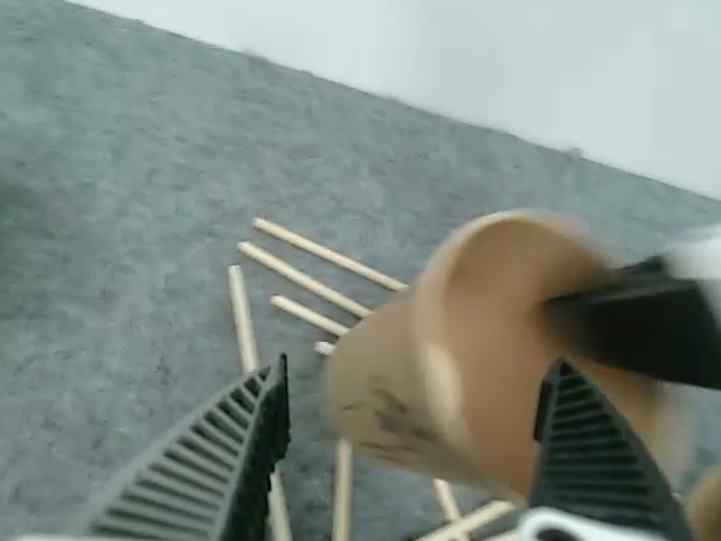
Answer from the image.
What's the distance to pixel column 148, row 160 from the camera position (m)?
~0.299 m
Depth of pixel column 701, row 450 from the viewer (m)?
~0.355 m
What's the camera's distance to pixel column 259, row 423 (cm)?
~10.6 cm
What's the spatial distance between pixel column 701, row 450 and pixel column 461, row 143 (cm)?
~25.0 cm
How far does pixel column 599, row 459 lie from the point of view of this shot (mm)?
~94 mm
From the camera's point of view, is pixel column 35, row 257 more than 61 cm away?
no
